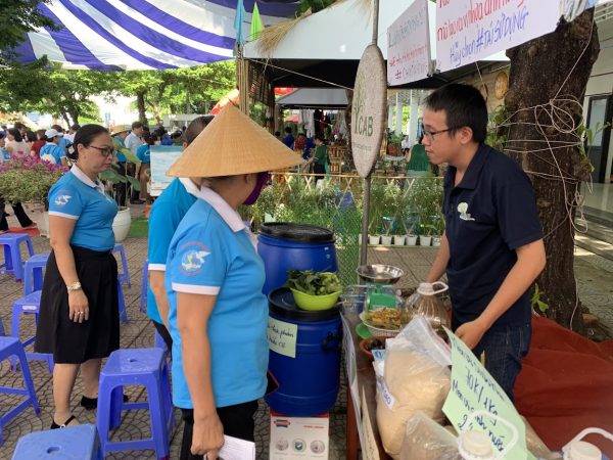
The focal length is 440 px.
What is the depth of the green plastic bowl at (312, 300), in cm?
210.7
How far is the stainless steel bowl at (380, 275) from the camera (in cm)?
224.8
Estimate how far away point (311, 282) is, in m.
2.17
